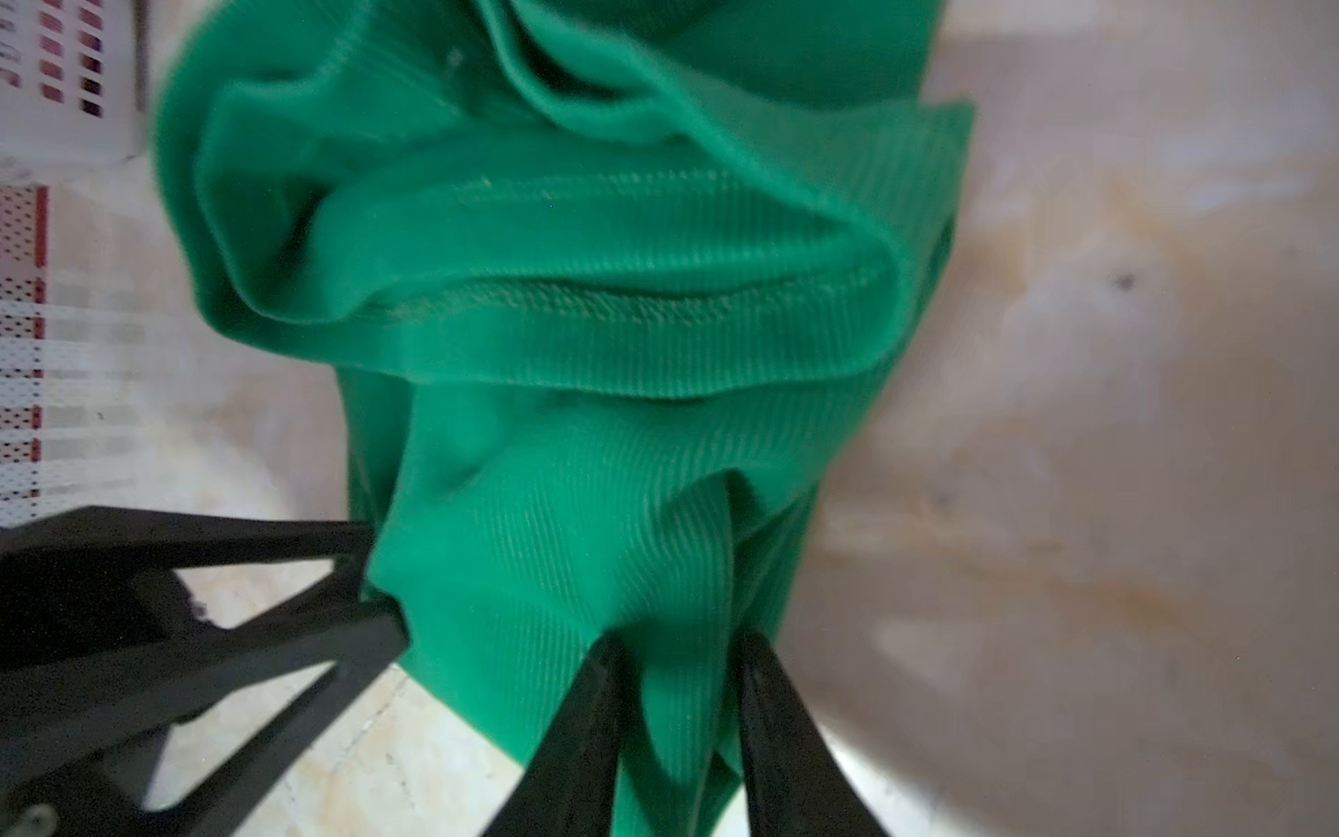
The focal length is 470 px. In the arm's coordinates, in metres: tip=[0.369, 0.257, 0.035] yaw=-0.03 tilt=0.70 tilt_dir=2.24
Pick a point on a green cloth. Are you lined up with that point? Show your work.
Green cloth: pixel (397, 184)
Going straight down, the gripper lands at: (672, 676)
Offset right in the image ≈ -0.037 m
Offset up in the image ≈ 0.088 m
Image right, in the arm's axes = (cos(yaw), sin(yaw)) = (cos(-0.03), sin(-0.03)) = (1.000, -0.030)
Image up, in the arm's axes = (-sin(yaw), cos(yaw)) = (0.030, 1.000)
Move = offset right · image right + offset up · image up = -0.037 · (1.000, -0.030) + 0.088 · (0.030, 1.000) = (-0.034, 0.089) m
New position = tip + move = (0.369, 0.257) + (-0.034, 0.089) = (0.335, 0.346) m
Distance to move = √((-0.034)² + 0.089²) = 0.095 m
Lined up (within 0.02 m)? 0.095 ≥ 0.02, so no
